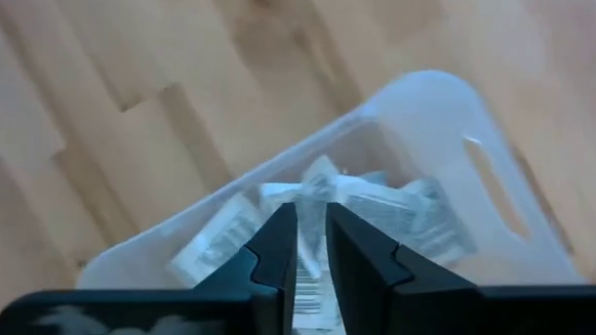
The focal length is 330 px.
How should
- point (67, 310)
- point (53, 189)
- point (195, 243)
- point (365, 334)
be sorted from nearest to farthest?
point (67, 310), point (365, 334), point (195, 243), point (53, 189)

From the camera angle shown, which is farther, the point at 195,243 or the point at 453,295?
the point at 195,243

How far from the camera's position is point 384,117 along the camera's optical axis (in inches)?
8.72

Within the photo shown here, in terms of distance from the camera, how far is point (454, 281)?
63 mm

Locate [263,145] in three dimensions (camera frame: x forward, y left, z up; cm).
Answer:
(22.2, 2.3, 1.4)

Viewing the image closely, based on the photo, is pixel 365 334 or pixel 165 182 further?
pixel 165 182

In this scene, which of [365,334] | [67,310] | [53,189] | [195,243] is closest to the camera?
[67,310]

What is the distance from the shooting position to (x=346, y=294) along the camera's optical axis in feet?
0.28

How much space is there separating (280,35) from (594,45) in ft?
0.67

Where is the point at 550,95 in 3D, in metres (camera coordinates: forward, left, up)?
(0.223, -0.166, 0.047)

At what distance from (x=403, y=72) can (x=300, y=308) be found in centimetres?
16.3

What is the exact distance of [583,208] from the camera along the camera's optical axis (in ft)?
0.74

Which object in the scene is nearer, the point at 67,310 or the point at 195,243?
the point at 67,310

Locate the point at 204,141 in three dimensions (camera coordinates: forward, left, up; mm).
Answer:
(221, 62, 17)

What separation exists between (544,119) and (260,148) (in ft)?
0.62

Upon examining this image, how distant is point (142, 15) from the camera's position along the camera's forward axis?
0.709 feet

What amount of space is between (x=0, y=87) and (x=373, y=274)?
0.27 m

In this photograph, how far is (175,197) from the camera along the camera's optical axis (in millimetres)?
223

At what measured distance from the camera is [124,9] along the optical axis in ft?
0.71

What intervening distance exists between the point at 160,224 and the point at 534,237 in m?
0.21

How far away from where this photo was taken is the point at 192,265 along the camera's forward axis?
7.77 inches

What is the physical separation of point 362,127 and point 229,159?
3.57 inches

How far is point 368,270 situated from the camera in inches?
2.78
